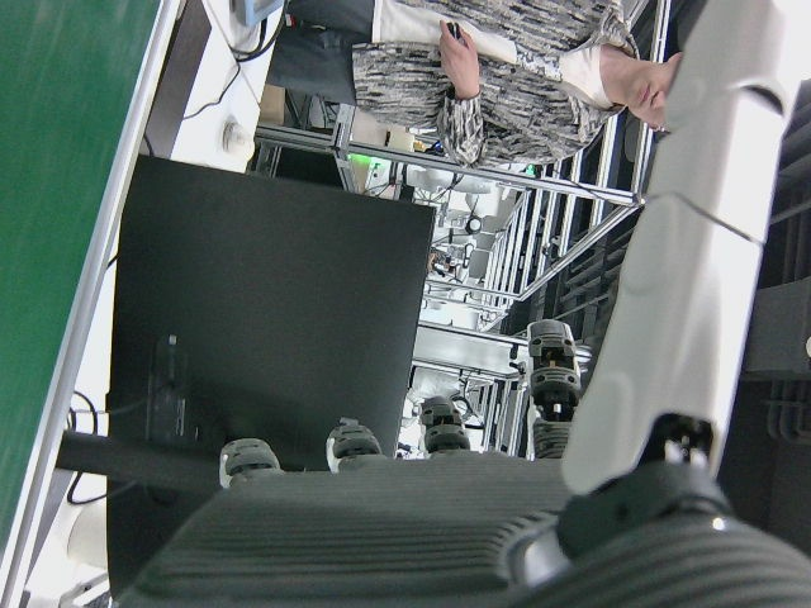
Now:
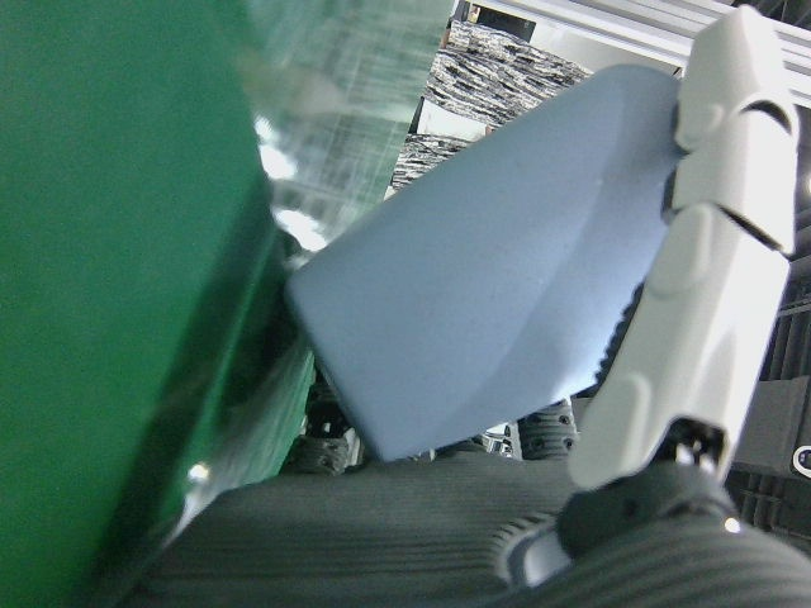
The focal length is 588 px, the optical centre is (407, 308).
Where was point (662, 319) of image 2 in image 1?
moved
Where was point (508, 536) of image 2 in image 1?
moved
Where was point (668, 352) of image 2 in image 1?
moved
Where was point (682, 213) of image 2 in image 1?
moved
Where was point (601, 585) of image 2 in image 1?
on the gripper
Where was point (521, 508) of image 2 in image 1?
on the gripper
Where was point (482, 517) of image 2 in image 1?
on the gripper
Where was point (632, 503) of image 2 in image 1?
on the gripper
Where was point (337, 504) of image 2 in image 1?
on the gripper
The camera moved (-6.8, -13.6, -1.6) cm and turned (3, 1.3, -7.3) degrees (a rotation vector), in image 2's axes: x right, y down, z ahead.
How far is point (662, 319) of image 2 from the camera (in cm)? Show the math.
In image 1: it moved, so can't triangulate
Depth ≈ 9.7 cm
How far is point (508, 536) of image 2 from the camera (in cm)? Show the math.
In image 1: it moved, so can't triangulate
Depth ≈ 9.5 cm
